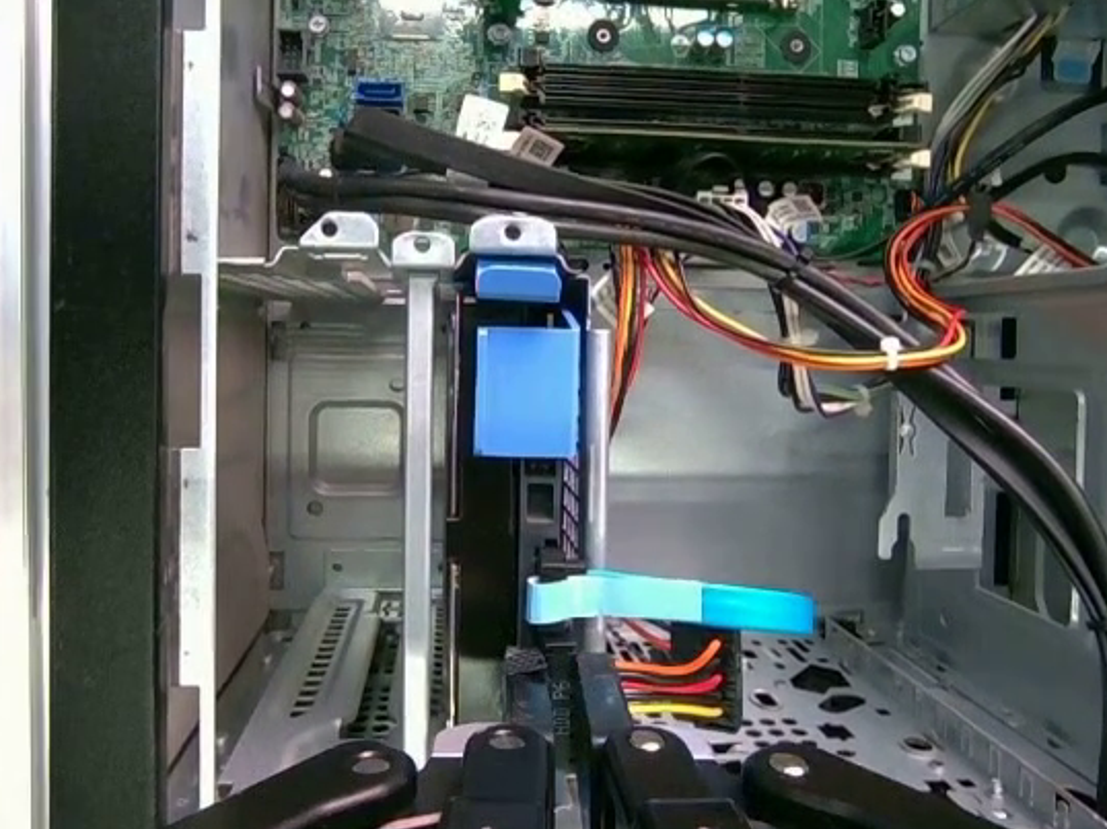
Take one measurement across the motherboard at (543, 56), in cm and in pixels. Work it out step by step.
Real size ≈ 24.5 cm
Edge pixels: (276, 56), (920, 56)
Size in the image = 920 - 276 = 644 px
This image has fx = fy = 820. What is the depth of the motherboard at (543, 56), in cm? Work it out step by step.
Depth = focal length · real size / size in the image = 820 · 24.5 / 644 = 31.2 cm
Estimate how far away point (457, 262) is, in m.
0.164
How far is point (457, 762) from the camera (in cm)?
11.2
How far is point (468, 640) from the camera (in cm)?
16.9
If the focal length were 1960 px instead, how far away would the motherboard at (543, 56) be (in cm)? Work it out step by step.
Depth = focal length · real size / size in the image = 1960 · 24.5 / 644 = 74.6 cm
